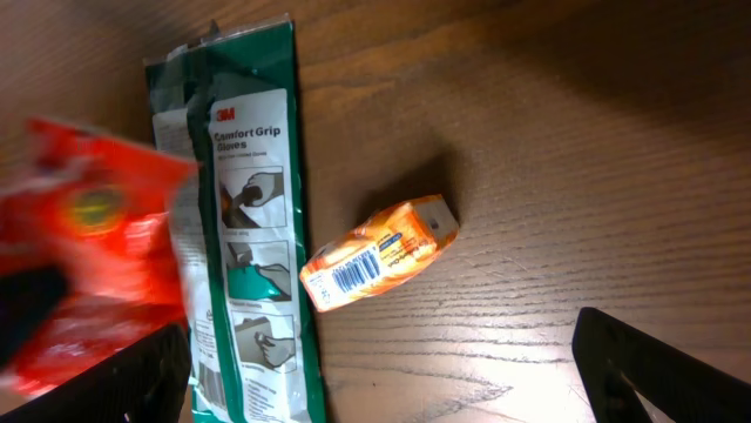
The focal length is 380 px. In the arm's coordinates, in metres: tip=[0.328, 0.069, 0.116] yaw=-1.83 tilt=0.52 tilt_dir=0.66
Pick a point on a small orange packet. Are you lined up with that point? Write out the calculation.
Small orange packet: at (384, 252)
Spot straight below the gripper: (468, 248)
Offset right in the image ≈ -0.027 m
Offset up in the image ≈ 0.006 m
Image right, in the arm's axes = (cos(yaw), sin(yaw)) = (cos(-1.83), sin(-1.83)) = (-0.256, -0.967)
Image up, in the arm's axes = (-sin(yaw), cos(yaw)) = (0.967, -0.256)
Move = offset right × image right + offset up × image up = -0.027 × (-0.256, -0.967) + 0.006 × (0.967, -0.256) = (0.013, 0.025) m
New position = tip + move = (0.328, 0.069) + (0.013, 0.025) = (0.341, 0.094) m
Distance to move = √(0.013² + 0.025²) = 0.028 m
Lined up (within 0.02 m)? 0.028 ≥ 0.02, so no
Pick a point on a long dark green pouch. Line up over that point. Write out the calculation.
Long dark green pouch: at (223, 80)
Spot straight below the gripper: (468, 248)
Offset right in the image ≈ -0.162 m
Offset up in the image ≈ 0.100 m
Image right, in the arm's axes = (cos(yaw), sin(yaw)) = (cos(-1.83), sin(-1.83)) = (-0.256, -0.967)
Image up, in the arm's axes = (-sin(yaw), cos(yaw)) = (0.967, -0.256)
Move = offset right × image right + offset up × image up = -0.162 × (-0.256, -0.967) + 0.100 × (0.967, -0.256) = (0.138, 0.131) m
New position = tip + move = (0.328, 0.069) + (0.138, 0.131) = (0.466, 0.200) m
Distance to move = √(0.138² + 0.131²) = 0.190 m
Already lined up (within 0.02 m)? 0.190 ≥ 0.02, so no
